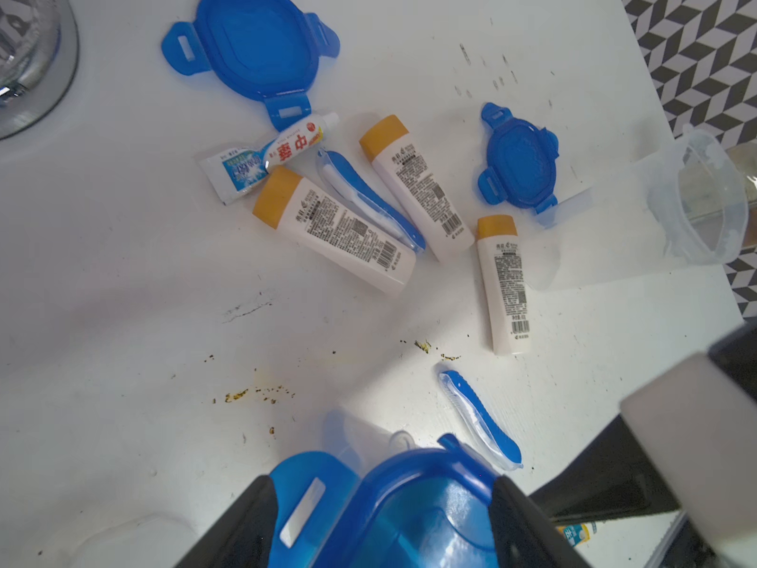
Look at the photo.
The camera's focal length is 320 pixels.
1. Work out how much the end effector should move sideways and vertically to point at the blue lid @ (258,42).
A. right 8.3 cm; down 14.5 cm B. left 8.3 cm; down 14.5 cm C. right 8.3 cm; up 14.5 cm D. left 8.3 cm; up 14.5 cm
D
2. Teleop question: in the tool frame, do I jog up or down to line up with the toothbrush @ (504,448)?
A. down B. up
A
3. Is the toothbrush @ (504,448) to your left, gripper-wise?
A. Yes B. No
B
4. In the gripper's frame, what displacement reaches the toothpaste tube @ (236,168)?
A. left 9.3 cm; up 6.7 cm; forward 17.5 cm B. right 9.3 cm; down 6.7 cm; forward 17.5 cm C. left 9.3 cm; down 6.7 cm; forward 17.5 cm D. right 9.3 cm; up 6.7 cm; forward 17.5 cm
A
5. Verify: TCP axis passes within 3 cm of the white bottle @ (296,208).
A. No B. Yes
A
